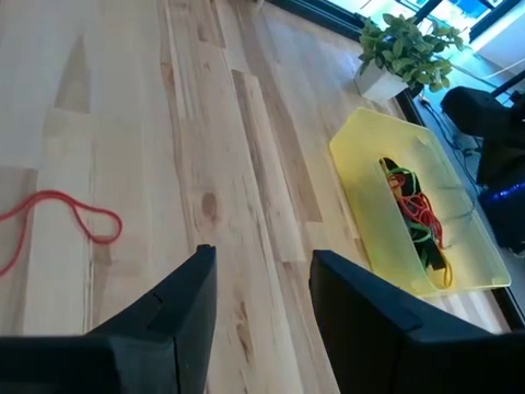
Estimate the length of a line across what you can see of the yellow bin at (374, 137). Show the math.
Real span ~ 27.4 cm
Edges: (357, 110), (450, 291)
Apparent span = sqrt((450 - 357)**2 + (291 - 110)**2) = 203 px
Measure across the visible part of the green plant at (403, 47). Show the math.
Real span ~ 15.4 cm
Edges: (361, 35), (450, 62)
Apparent span = sqrt((450 - 361)**2 + (62 - 35)**2) = 93 px
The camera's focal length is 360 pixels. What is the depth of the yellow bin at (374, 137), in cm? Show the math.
Distance from the camera = focal length * real span / apparent span = 360 * 27.4 / 203 = 48.6 cm
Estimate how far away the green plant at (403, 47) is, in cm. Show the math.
Distance from the camera = focal length * real span / apparent span = 360 * 15.4 / 93 = 59.6 cm
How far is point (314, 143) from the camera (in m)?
0.499
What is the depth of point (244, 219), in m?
0.369
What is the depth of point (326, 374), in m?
0.327
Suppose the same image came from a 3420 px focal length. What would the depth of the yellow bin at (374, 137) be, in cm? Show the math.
Distance from the camera = focal length * real span / apparent span = 3420 * 27.4 / 203 = 461.6 cm
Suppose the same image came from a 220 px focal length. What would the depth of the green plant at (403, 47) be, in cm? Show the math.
Distance from the camera = focal length * real span / apparent span = 220 * 15.4 / 93 = 36.4 cm
